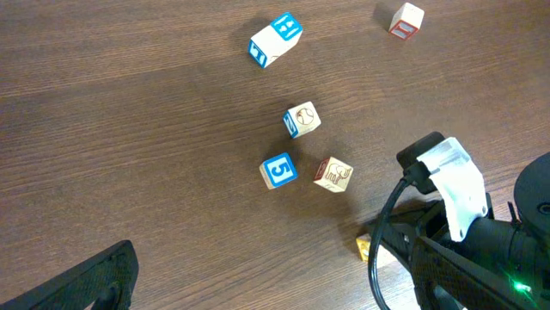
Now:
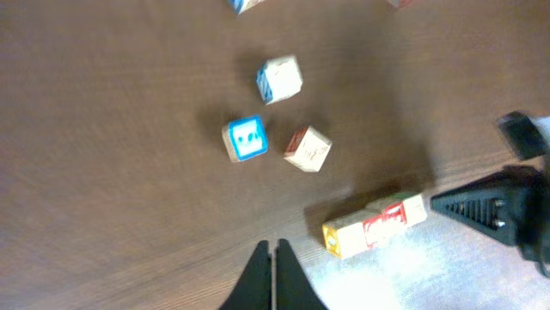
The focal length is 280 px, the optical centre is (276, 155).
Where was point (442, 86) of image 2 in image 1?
[460, 101]
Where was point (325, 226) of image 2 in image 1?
[358, 240]
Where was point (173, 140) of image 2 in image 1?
[220, 176]
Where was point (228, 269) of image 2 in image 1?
[274, 283]
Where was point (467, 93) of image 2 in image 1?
[490, 103]
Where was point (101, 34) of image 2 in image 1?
[163, 100]
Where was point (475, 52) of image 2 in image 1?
[492, 64]
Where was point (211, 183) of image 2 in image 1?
[254, 209]
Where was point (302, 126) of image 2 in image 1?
[327, 154]
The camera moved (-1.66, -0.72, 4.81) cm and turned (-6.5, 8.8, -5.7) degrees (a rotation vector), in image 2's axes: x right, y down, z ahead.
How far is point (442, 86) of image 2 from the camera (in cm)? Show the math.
In image 1: (460, 101)
Lens distortion: small
With the camera's turn undone = (460, 101) rotated by (6.5, -8.8, 5.7) degrees = (413, 89)
Parallax in x = 413 - 442 = -29 px
Pixels from centre = 413 - 276 = 137 px
Depth = (focal length · move right - pixels from centre · move ahead) / parallax = (280 · (-1.66) - 137 · 4.81) / (-29) = (-464.8 - 658.97) / (-29) = -1123.77 / (-29) = 38.8 cm
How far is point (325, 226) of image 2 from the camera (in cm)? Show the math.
In image 1: (358, 240)
Lens distortion: small
With the camera's turn undone = (358, 240) rotated by (6.5, -8.8, 5.7) degrees = (305, 209)
Parallax in x = 305 - 325 = -20 px
Pixels from centre = 305 - 276 = 29 px
Depth = (focal length · move right - pixels from centre · move ahead) / parallax = (280 · (-1.66) - 29 · 4.81) / (-20) = (-464.8 - 139.49) / (-20) = -604.29 / (-20) = 30.2 cm
